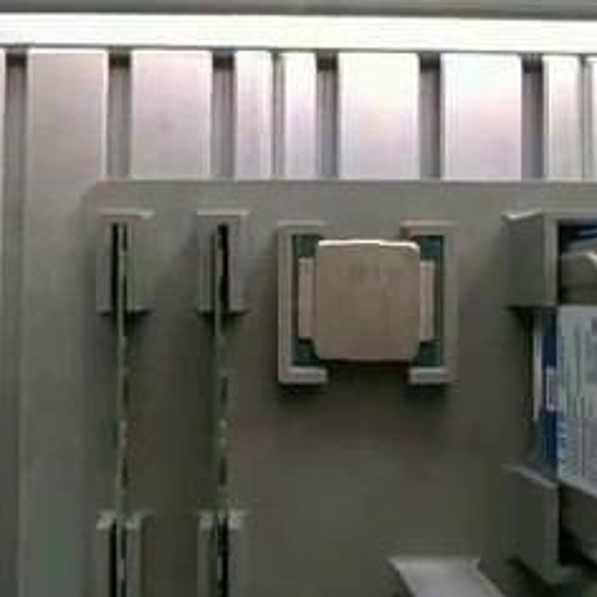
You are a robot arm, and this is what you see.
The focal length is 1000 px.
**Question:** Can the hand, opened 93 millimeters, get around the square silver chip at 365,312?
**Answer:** Yes.

